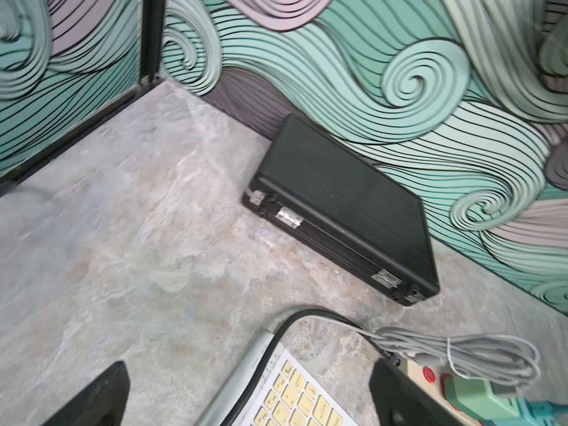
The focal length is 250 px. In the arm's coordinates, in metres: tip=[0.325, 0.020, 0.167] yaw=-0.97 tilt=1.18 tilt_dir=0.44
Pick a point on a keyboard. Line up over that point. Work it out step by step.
Keyboard: at (290, 411)
Where the gripper would land: (180, 407)
Gap right in the picture: about 0.107 m
Gap up in the picture: about -0.001 m
Picture right, in the arm's axes = (cos(yaw), sin(yaw)) = (cos(-0.97), sin(-0.97)) = (0.565, -0.825)
Picture up, in the arm's axes = (-sin(yaw), cos(yaw)) = (0.825, 0.565)
Move = gap right * picture right + gap up * picture up = 0.107 * (0.565, -0.825) + (-0.001) * (0.825, 0.565) = (0.060, -0.089) m
New position = tip + move = (0.325, 0.020) + (0.060, -0.089) = (0.385, -0.069) m
Distance to move = sqrt(0.060^2 + (-0.089)^2) = 0.107 m
Already lined up (within 0.02 m)? 0.107 >= 0.02, so no
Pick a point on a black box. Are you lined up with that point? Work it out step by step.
Black box: at (325, 196)
Where the gripper would land: (180, 407)
Gap right in the picture: about 0.151 m
Gap up in the picture: about 0.231 m
Picture right, in the arm's axes = (cos(yaw), sin(yaw)) = (cos(-0.97), sin(-0.97)) = (0.565, -0.825)
Picture up, in the arm's axes = (-sin(yaw), cos(yaw)) = (0.825, 0.565)
Move = gap right * picture right + gap up * picture up = 0.151 * (0.565, -0.825) + 0.231 * (0.825, 0.565) = (0.276, 0.006) m
New position = tip + move = (0.325, 0.020) + (0.276, 0.006) = (0.601, 0.026) m
Distance to move = sqrt(0.276^2 + 0.006^2) = 0.276 m
Lined up (within 0.02 m)? 0.276 >= 0.02, so no
